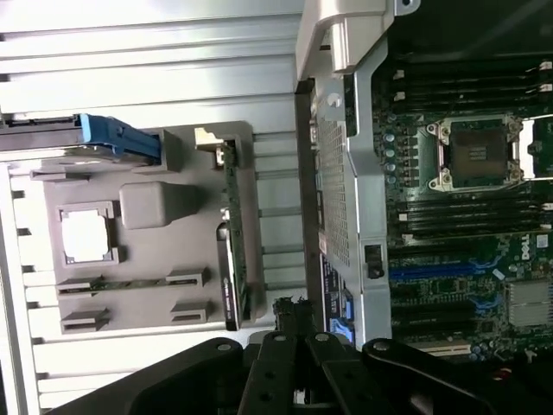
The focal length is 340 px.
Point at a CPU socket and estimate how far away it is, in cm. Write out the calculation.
Position in the image: (479, 156)
Endpoints: (438, 155), (519, 151)
Span in the image = sqrt((519 - 438)^2 + (155 - 151)^2) = 81 px
Actual span ≈ 8.0 cm
Depth = focal length * actual span / span in the image = 340 * 8.0 / 81 = 33.6 cm
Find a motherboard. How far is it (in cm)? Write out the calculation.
Position in the image: (463, 130)
Endpoints: (462, 62), (462, 355)
Span in the image = 355 - 62 = 293 px
Actual span ≈ 29.4 cm
Depth = focal length * actual span / span in the image = 340 * 29.4 / 293 = 34.1 cm
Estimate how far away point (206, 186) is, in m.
0.352
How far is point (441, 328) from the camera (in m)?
0.353
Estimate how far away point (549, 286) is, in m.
0.349
